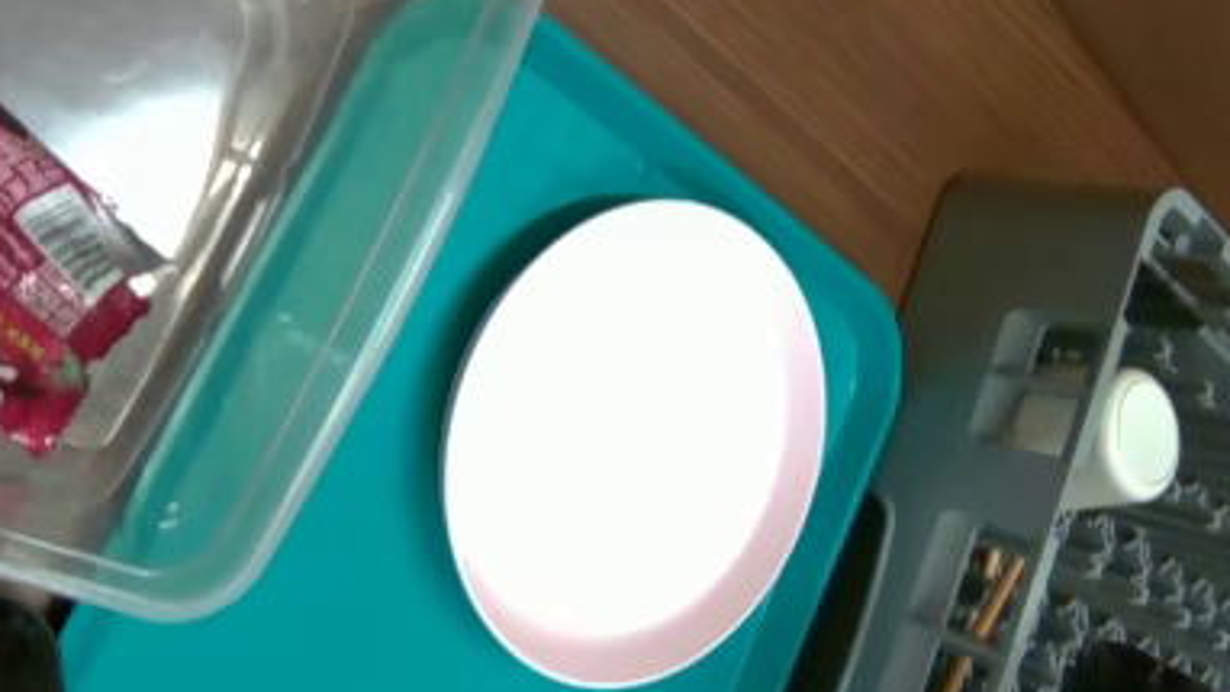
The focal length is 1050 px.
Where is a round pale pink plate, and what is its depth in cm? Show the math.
Pixel: (635, 426)
Opposite edges: (634, 204), (634, 683)
Span in pixels = 683 − 204 = 479 px
Real span ≈ 19.0 cm
Depth = focal length × real span ÷ span in pixels = 1050 × 19.0 ÷ 479 = 41.6 cm
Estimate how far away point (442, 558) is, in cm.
37.3
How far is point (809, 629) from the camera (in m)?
0.478
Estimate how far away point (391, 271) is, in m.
0.242
